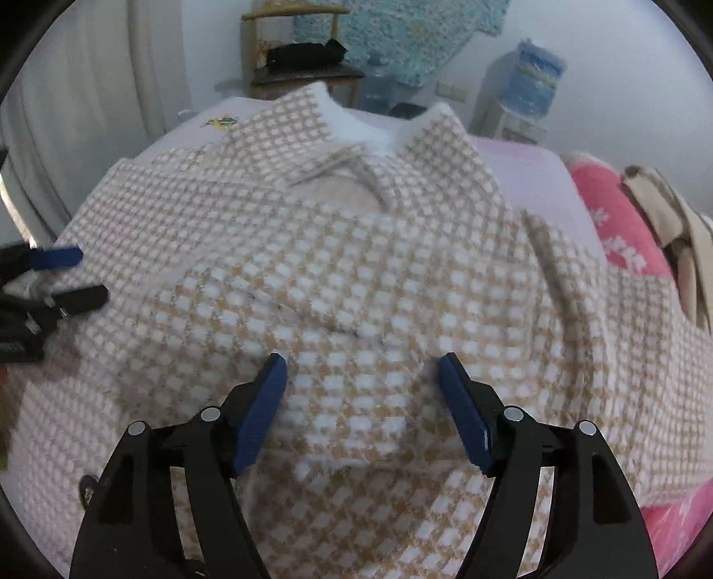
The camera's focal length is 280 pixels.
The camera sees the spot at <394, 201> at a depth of 8 inches.
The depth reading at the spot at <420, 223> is 7 inches.
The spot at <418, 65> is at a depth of 43 inches.
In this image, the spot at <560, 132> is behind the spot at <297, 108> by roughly 31 inches.
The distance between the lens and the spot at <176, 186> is 7 inches.
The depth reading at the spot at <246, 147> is 8 inches.
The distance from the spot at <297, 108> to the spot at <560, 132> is 60 inches.
